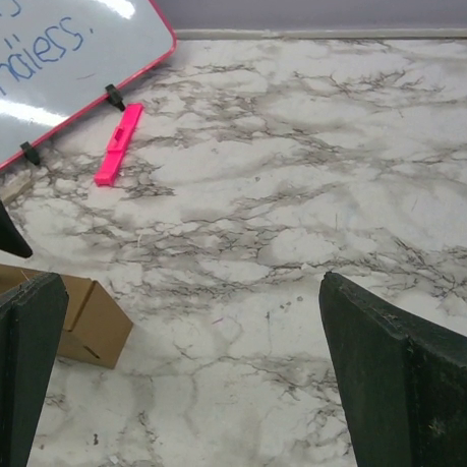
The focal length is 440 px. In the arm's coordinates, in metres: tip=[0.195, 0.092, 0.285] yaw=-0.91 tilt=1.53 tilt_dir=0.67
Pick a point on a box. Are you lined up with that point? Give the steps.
Box: at (97, 327)
Spot straight below the gripper: (277, 447)
Error right in the picture ≈ -0.147 m
Error up in the picture ≈ 0.096 m
Picture right, in the arm's axes = (cos(yaw), sin(yaw)) = (cos(-0.91), sin(-0.91)) = (0.614, -0.790)
Picture up, in the arm's axes = (-sin(yaw), cos(yaw)) = (0.790, 0.614)
Move = error right × picture right + error up × picture up = -0.147 × (0.614, -0.790) + 0.096 × (0.790, 0.614) = (-0.014, 0.175) m
Goal = tip + move = (0.195, 0.092) + (-0.014, 0.175) = (0.181, 0.267) m
Distance to move = √((-0.014)² + 0.175²) = 0.176 m
Lined up (within 0.02 m)? 0.176 ≥ 0.02, so no
